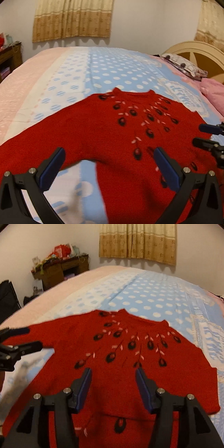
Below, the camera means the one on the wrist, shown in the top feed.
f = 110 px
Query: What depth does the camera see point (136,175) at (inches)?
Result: roughly 6.3 inches
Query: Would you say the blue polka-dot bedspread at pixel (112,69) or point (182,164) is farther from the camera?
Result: the blue polka-dot bedspread at pixel (112,69)
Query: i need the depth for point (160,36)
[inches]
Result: roughly 61.9 inches
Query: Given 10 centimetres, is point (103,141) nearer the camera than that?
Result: no
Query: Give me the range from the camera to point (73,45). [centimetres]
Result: roughly 167.7 centimetres
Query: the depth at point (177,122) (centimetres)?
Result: roughly 28.9 centimetres
